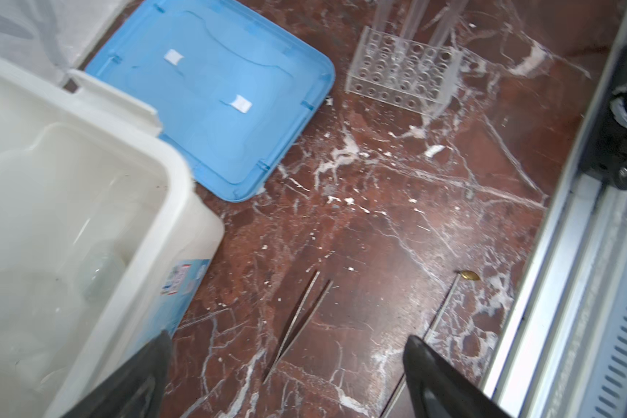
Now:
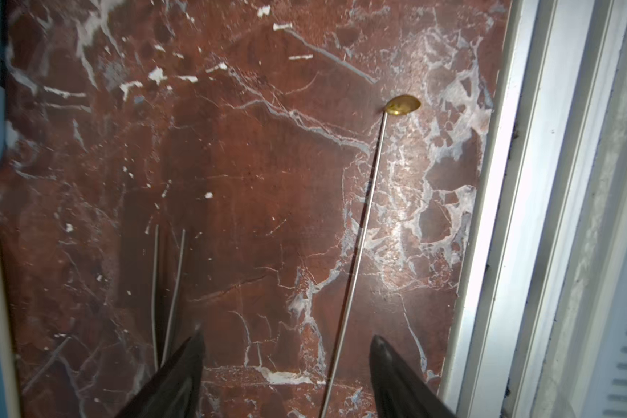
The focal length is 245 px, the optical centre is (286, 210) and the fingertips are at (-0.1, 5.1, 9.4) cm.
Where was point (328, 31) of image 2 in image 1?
[440, 223]
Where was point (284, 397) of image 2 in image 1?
out of view
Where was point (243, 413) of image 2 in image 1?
[313, 417]
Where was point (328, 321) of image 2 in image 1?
[392, 378]
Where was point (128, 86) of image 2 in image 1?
[333, 198]
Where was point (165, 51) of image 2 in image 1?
[358, 193]
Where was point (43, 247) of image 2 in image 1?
[243, 249]
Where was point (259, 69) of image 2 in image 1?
[401, 223]
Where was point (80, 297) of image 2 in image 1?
[248, 288]
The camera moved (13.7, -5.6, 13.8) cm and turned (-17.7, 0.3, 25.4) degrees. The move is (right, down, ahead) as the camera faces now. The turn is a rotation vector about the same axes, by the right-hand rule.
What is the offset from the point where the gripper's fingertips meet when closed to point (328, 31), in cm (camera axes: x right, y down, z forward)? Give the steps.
Match in image 1: (440, 223)
Lens distortion: small
With the camera's turn undone = (440, 223) rotated by (17.7, -0.3, -25.4) degrees = (423, 75)
Parallax in x = 423 − 328 = 95 px
Pixels from centre = 423 − 286 = 137 px
Depth = (focal length × move right − pixels from centre × move ahead) / parallax = (245 × 13.7 − 137 × 13.8) / 95 = (3356.5 − 1890.6) / 95 = 1465.9 / 95 = 15.4 cm
Right of the camera ≈ 2.6 cm
Down from the camera ≈ -10.5 cm
Offset = (right, down, depth) − fingertips = (2.6, -10.5, 15.4) − (-0.1, 5.1, 9.4) = (2.7, -15.6, 6.0) cm
Between the fingers? no
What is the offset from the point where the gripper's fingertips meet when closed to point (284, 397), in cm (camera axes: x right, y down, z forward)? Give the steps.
Match in image 1: out of view, so can't triangulate
Depth by eye ≈ 19.0 cm
Right of the camera ≈ -0.2 cm
Down from the camera ≈ 13.6 cm
Offset = (right, down, depth) − fingertips = (-0.2, 13.6, 19.0) − (-0.1, 5.1, 9.4) = (-0.1, 8.5, 9.6) cm
Between the fingers? no
